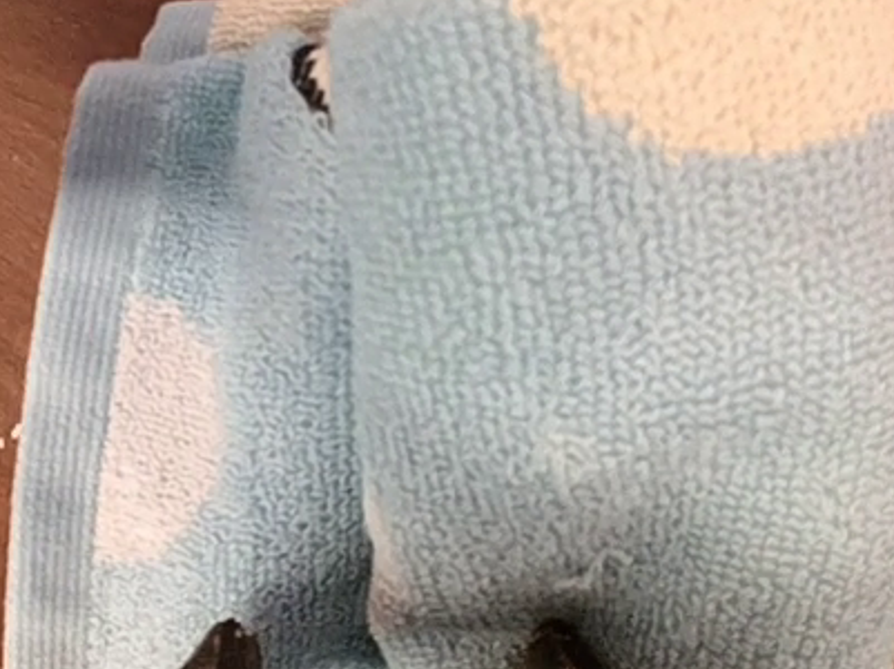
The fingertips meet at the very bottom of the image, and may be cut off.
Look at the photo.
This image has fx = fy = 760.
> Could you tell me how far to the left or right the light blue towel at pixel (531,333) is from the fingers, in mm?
12 millimetres right.
